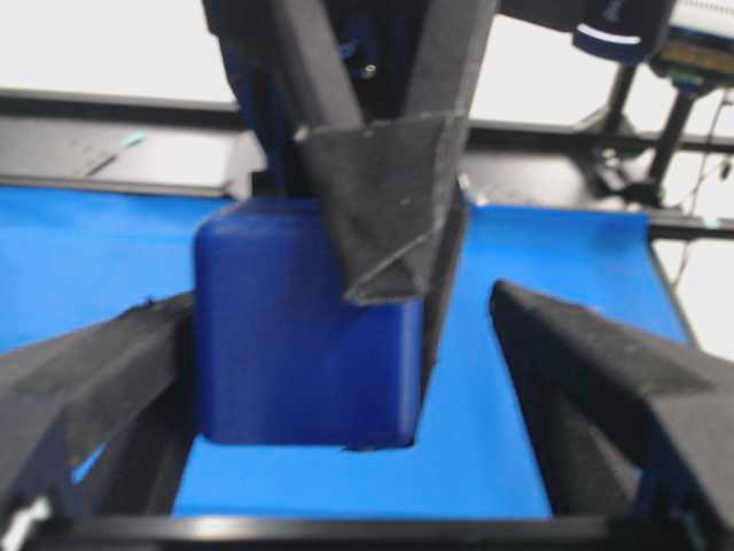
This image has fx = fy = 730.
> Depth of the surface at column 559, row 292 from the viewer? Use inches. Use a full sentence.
The surface at column 559, row 292 appears at a camera distance of 24.7 inches.
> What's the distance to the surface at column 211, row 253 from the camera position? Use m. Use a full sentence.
The surface at column 211, row 253 appears at a camera distance of 0.122 meters.
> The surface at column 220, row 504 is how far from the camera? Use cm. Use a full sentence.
Seen from the camera, the surface at column 220, row 504 lies at a depth of 45.9 centimeters.
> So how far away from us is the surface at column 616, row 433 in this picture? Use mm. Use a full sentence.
Seen from the camera, the surface at column 616, row 433 lies at a depth of 99 millimeters.
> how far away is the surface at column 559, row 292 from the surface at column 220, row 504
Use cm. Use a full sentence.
The segment joining the surface at column 220, row 504 and the surface at column 559, row 292 has a length of 33.5 centimeters.
